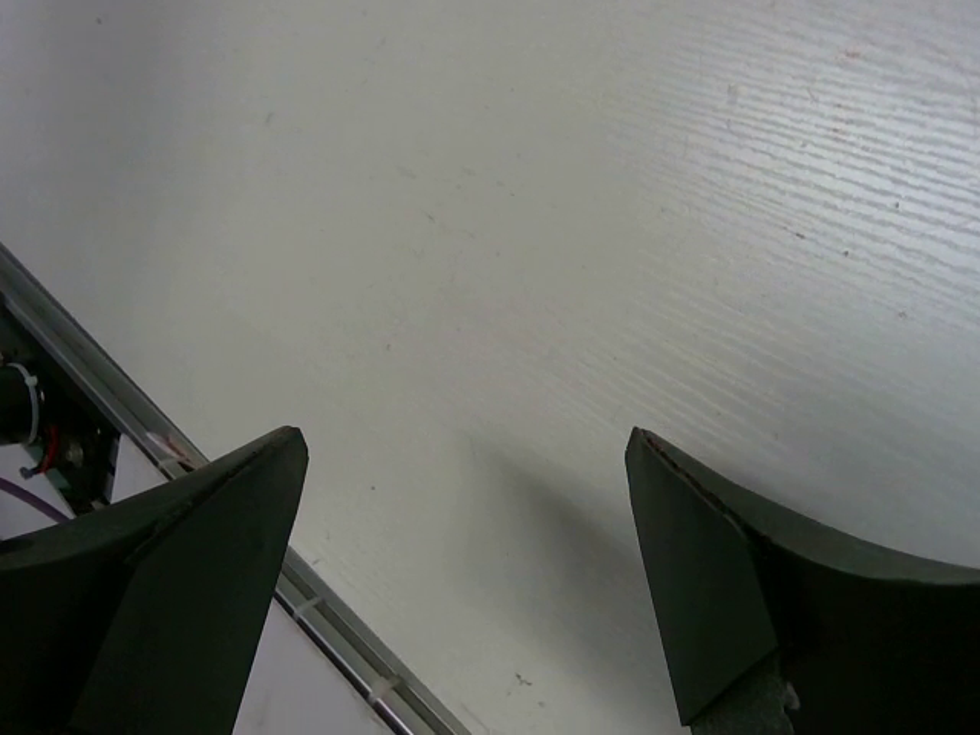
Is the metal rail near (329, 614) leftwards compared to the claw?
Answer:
Yep
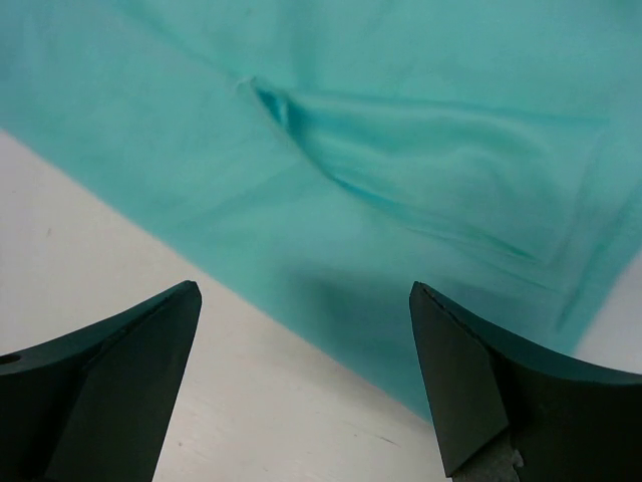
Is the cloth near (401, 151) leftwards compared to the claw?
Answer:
Nope
